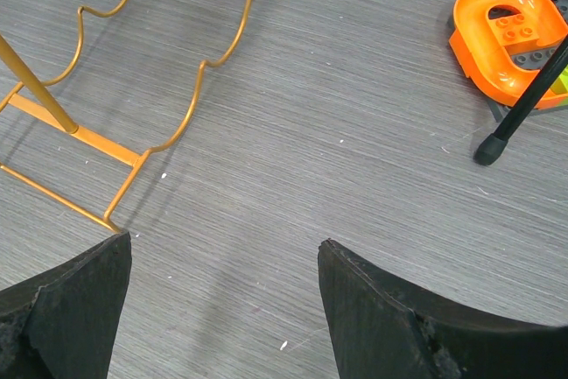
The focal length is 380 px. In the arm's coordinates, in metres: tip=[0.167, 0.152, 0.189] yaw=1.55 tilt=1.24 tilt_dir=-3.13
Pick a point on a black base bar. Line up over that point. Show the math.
Black base bar: pixel (493, 145)
Going straight down, the gripper lands at: (244, 298)
Gap right in the picture ≈ 0.220 m
Gap up in the picture ≈ 0.127 m
Picture right, in the arm's axes = (cos(yaw), sin(yaw)) = (cos(1.55), sin(1.55)) = (0.021, 1.000)
Picture up, in the arm's axes = (-sin(yaw), cos(yaw)) = (-1.000, 0.021)
Move = gap right * picture right + gap up * picture up = 0.220 * (0.021, 1.000) + 0.127 * (-1.000, 0.021) = (-0.122, 0.223) m
Goal = tip + move = (0.167, 0.152) + (-0.122, 0.223) = (0.045, 0.375) m
Distance to move = sqrt((-0.122)^2 + 0.223^2) = 0.254 m
Already lined up (within 0.02 m)? 0.254 >= 0.02, so no
